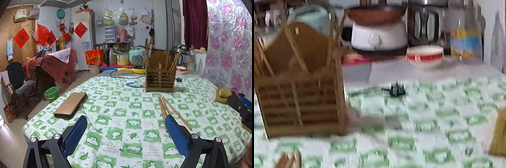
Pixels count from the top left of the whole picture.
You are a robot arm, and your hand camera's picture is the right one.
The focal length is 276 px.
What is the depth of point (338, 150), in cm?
41.5
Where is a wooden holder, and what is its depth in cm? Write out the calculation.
Position in the image: (302, 102)
Opposite edges: (291, 22), (304, 135)
Span in the image = sqrt((304 - 291)^2 + (135 - 22)^2) = 114 px
Physical span ≈ 20.2 cm
Distance = focal length * physical span / span in the image = 276 * 20.2 / 114 = 48.9 cm
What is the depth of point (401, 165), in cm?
35.0
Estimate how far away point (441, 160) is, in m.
0.347
